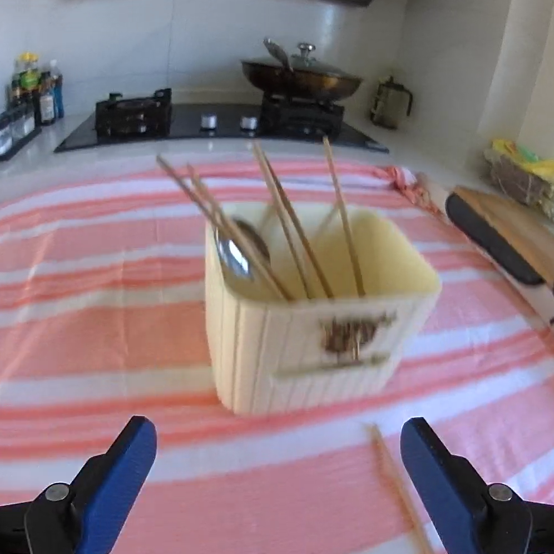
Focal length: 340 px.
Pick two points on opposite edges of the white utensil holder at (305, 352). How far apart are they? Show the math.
Physical size ~ 17.4 cm
Edges: (323, 204), (323, 404)
Apparent size = 404 - 204 = 200 px
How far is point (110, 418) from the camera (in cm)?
25.0
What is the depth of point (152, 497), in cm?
21.5
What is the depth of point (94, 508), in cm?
6.5
